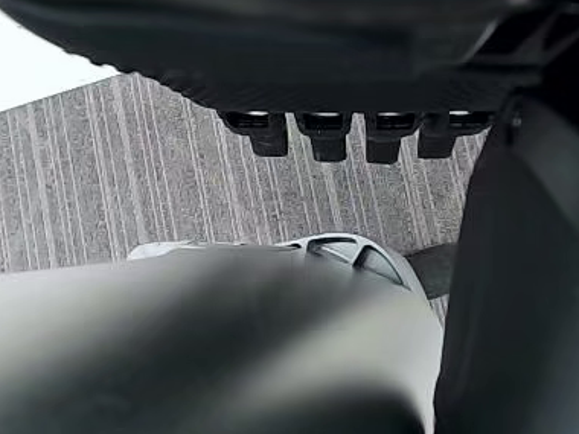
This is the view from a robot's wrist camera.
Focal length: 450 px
Which is farther from the spot the photo was taken from, point (355, 183) or point (58, 290)? Reply in plain English.
Answer:
That would be point (355, 183).
Report the depth value at point (328, 70). [centimetres] Round it. Reply in plain English.
Answer:
About 6 cm from the camera.
Find the distance between point (355, 183) and point (58, 290). [centimetres] Round it. Reply in plain English.
Answer:
roughly 58 cm
Find the depth of point (399, 433). [centimetres] Round it. Reply in plain English.
Answer:
Approximately 8 cm.
Would you say point (297, 408) lies more than 10 cm from where the camera is? Answer yes or no.
Answer:
No
From where this photo was taken, how far away is point (40, 328) in centimetres? Round it. Reply in plain English.
Answer:
Looks like 7 cm.
How far from the camera would you say point (111, 291) is in centimetres? Round it. Reply in plain English.
Answer:
Approximately 8 cm.
